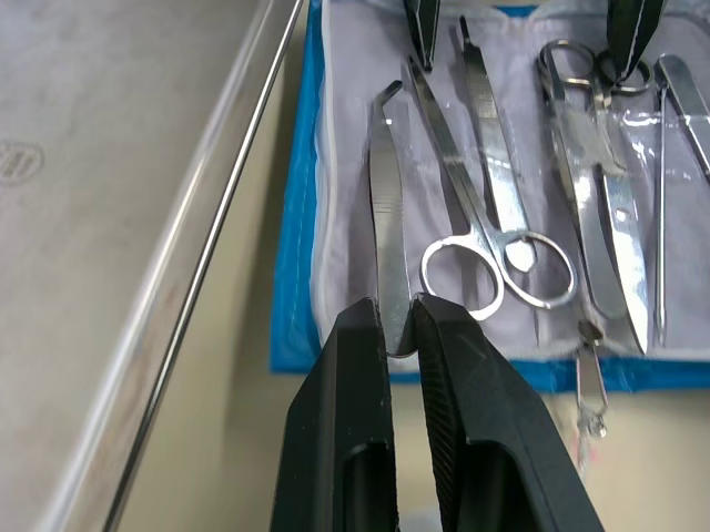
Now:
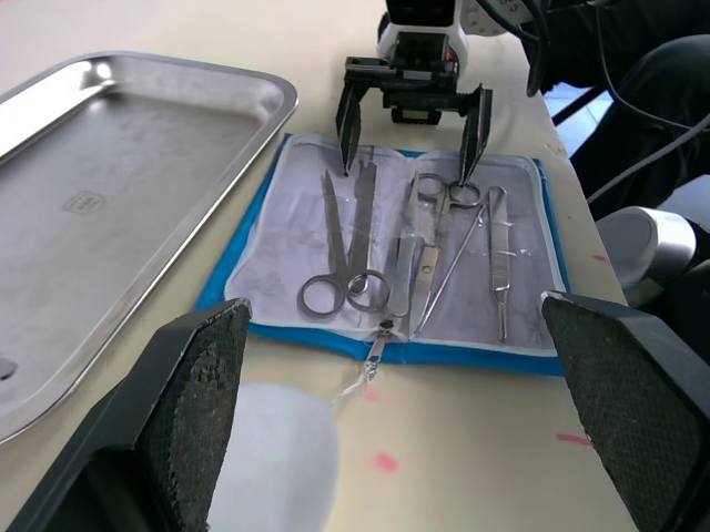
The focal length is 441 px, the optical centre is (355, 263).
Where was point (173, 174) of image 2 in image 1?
[145, 93]
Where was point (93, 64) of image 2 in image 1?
out of view
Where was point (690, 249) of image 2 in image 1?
out of view
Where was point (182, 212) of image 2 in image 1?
[180, 160]
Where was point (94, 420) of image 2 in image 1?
on the gripper
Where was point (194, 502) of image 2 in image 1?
on the gripper
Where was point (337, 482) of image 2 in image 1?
out of view
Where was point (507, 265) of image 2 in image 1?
out of view
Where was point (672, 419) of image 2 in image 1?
on the gripper
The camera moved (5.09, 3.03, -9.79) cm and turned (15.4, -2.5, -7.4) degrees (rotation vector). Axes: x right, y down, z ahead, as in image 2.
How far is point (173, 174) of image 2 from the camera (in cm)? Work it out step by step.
Match in image 1: (145, 93)
Lens distortion: small
With the camera's turn undone = (145, 93) rotated by (-15.4, 2.5, 7.4) degrees = (196, 199)
Disparity in y = 199 − 174 = 25 px
Pixels from centre = 199 − 263 = -64 px
Depth = (focal length × move down − pixels from centre × move ahead) / disparity = (441 × 3.03 − (-64) × (-9.79)) / 25 = (1336.23 − 626.56) / 25 = 709.67 / 25 = 28.4 cm
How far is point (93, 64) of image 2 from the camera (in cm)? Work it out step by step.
Match in image 1: out of view, so can't triangulate
Depth ≈ 35.6 cm
